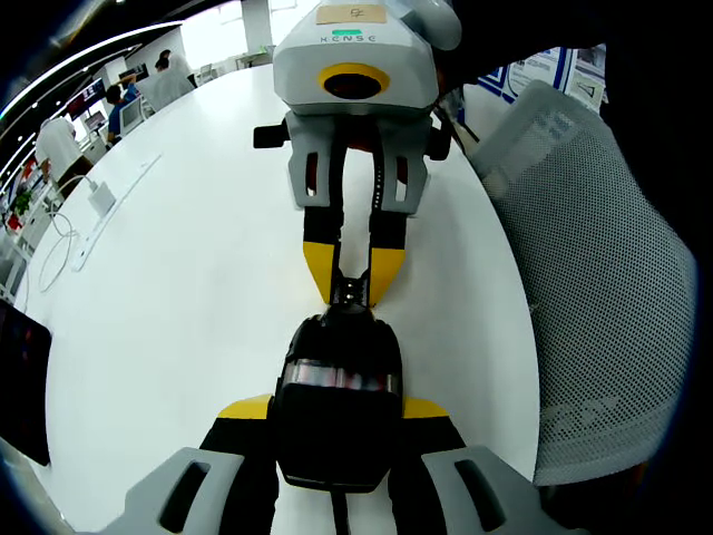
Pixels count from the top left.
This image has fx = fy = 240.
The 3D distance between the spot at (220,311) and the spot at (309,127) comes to 6.0 inches.
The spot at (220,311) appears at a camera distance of 6.9 inches.
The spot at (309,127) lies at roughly 4.7 inches from the camera.
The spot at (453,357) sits 6.2 inches from the camera.
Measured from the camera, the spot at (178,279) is 7.5 inches away.
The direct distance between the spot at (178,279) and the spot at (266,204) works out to 4.8 inches.
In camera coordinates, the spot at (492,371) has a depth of 5.9 inches.
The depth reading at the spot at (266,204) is 9.3 inches.
